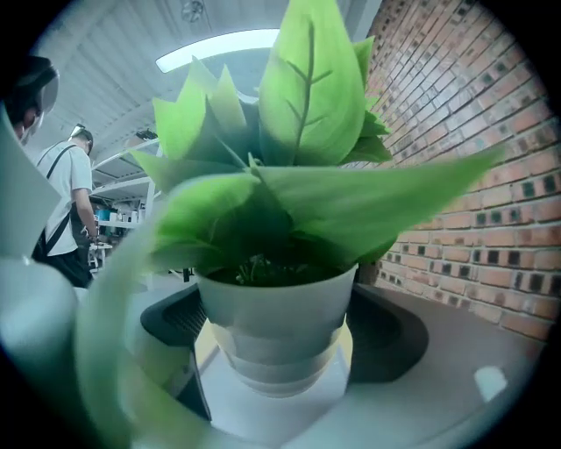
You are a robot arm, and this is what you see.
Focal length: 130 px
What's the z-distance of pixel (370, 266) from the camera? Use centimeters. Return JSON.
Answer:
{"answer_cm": 81.6}
